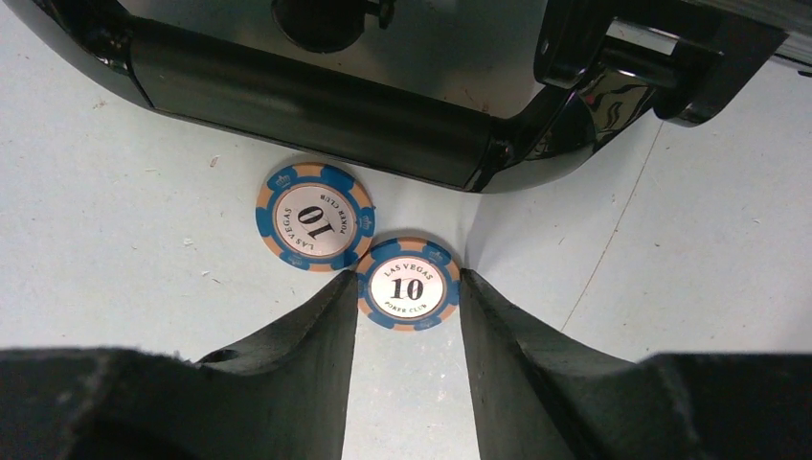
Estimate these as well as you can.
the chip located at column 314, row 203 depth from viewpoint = 14 centimetres
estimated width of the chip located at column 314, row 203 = 4 centimetres
